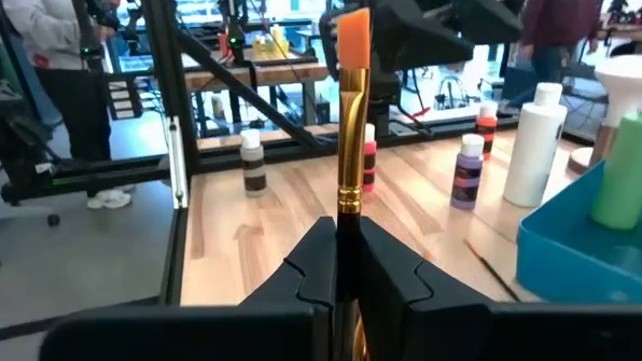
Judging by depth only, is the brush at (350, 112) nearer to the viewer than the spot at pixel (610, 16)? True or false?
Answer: True.
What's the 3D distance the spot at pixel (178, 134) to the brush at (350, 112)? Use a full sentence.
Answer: Taking depth into account, the spot at pixel (178, 134) and the brush at (350, 112) are 0.522 m apart.
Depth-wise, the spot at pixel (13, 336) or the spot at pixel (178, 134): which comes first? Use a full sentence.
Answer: Of the spot at pixel (13, 336) and the spot at pixel (178, 134), the one in front from the camera's view is the spot at pixel (178, 134).
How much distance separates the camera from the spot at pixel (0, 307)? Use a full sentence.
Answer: As far as I can tell, the spot at pixel (0, 307) is 1.415 m from the camera.
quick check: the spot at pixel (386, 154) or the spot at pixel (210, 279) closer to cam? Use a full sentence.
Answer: For the spot at pixel (386, 154) versus the spot at pixel (210, 279), closer to the camera is the spot at pixel (210, 279).
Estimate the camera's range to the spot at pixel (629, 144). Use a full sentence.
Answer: The camera sees the spot at pixel (629, 144) at a depth of 0.389 m.
